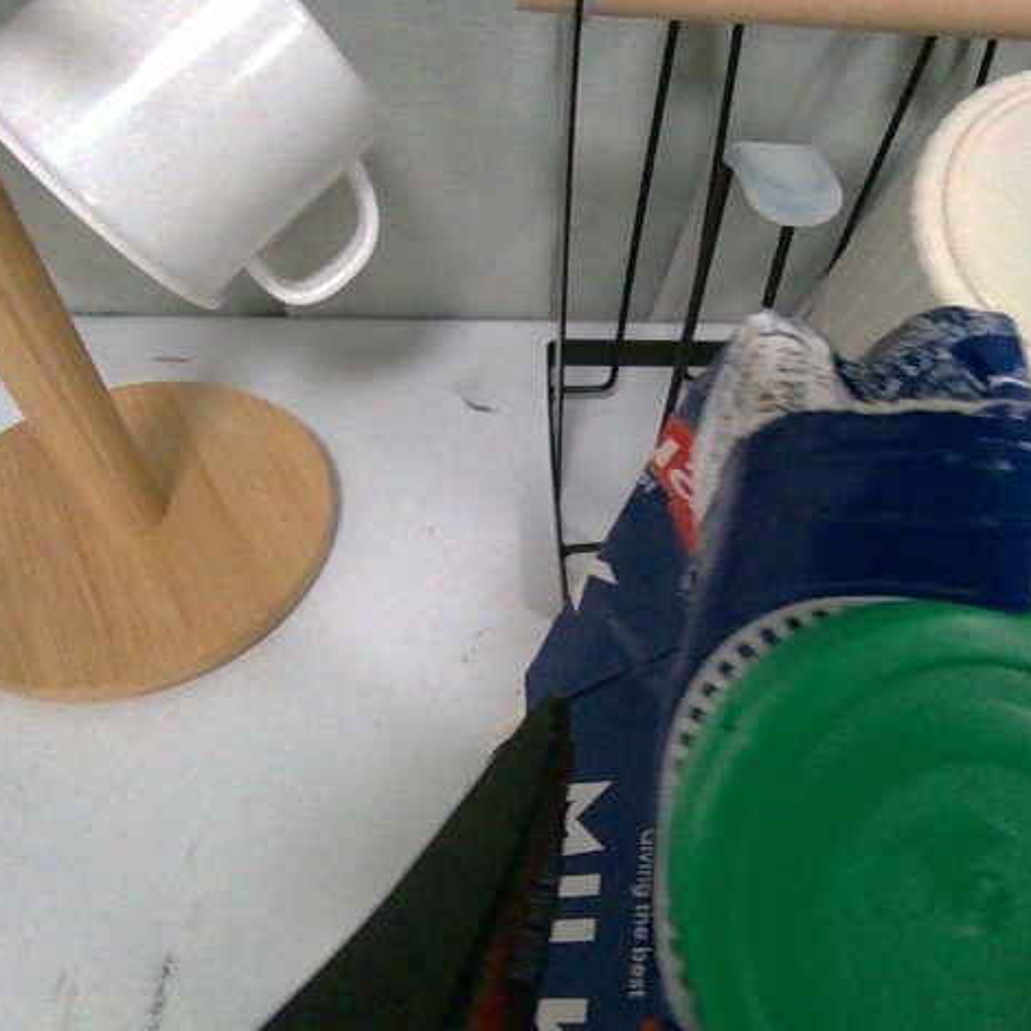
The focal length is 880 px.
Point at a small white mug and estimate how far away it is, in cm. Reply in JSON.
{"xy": [170, 110], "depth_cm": 17.9}
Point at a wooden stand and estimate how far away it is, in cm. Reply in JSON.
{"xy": [117, 529], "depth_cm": 26.5}
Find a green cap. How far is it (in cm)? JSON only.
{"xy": [948, 836], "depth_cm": 5.4}
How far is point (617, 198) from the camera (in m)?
0.309
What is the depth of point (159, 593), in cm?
26.0
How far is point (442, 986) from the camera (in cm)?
6.0
